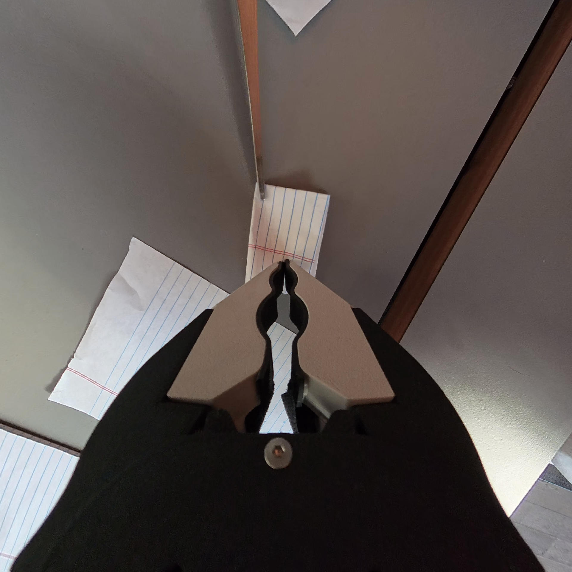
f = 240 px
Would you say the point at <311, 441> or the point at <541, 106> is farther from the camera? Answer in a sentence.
When the point at <311, 441> and the point at <541, 106> are compared by camera distance, the farther is the point at <541, 106>.

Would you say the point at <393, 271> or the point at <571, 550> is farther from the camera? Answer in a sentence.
When the point at <393, 271> and the point at <571, 550> are compared by camera distance, the farther is the point at <571, 550>.

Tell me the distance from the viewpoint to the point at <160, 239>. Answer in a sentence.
The point at <160, 239> is at a depth of 15.0 centimeters.

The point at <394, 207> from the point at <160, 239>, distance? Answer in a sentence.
The actual distance between the point at <394, 207> and the point at <160, 239> is close to 14.9 centimeters.

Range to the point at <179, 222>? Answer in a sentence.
Looking through the camera, the point at <179, 222> is about 14.9 centimeters away.

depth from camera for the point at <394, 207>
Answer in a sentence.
Along the camera's viewing axis, the point at <394, 207> is 15.2 centimeters out.

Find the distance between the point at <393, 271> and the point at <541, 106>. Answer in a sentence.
The distance separating the point at <393, 271> and the point at <541, 106> is roughly 12.7 centimeters.

